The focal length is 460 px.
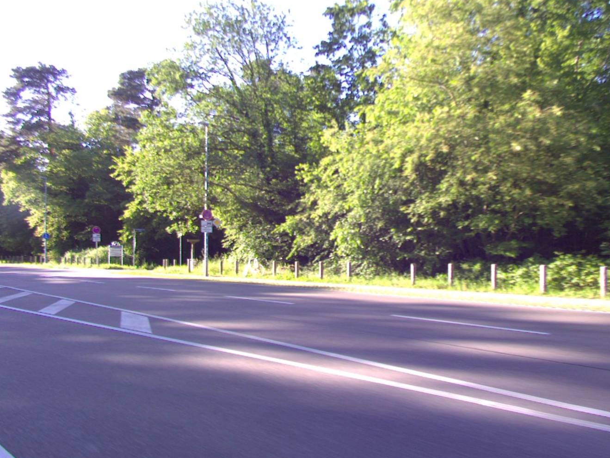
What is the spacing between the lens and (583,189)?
13.9 meters

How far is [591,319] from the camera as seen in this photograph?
26.8 ft

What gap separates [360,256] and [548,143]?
8775 mm

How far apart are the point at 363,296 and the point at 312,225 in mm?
8549

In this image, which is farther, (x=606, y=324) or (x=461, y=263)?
(x=461, y=263)

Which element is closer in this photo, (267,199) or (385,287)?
(385,287)

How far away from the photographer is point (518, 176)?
1501cm

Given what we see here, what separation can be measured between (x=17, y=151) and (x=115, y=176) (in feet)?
45.5

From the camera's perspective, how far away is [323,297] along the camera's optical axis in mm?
13674

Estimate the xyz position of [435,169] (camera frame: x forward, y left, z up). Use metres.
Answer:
(17.44, -5.02, 2.20)

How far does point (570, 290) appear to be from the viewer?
13654 millimetres

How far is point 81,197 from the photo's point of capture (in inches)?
2073

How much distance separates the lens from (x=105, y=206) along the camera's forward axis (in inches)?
1911

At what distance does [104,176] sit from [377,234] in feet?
131

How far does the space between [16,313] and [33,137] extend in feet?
151

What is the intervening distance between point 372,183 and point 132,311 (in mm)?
10827

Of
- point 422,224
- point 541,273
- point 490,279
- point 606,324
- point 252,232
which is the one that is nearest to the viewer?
point 606,324

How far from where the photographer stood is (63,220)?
49.5 metres

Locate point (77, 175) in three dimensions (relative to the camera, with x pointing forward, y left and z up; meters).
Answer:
(49.52, 23.12, 5.28)

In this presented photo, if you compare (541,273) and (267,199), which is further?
(267,199)

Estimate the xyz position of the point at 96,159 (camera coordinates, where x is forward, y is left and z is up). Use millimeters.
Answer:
(54257, 23267, 7588)

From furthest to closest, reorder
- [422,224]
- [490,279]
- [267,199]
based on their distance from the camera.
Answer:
[267,199], [422,224], [490,279]

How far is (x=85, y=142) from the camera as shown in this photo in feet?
171
